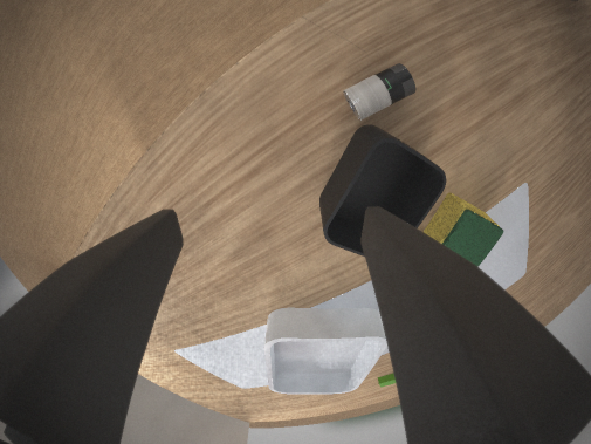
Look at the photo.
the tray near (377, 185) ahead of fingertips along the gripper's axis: 4 in
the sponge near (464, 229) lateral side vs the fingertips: right
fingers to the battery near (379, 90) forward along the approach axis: 3 in
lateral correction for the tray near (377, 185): 3 in to the right
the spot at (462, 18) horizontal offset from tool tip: 6 in to the right
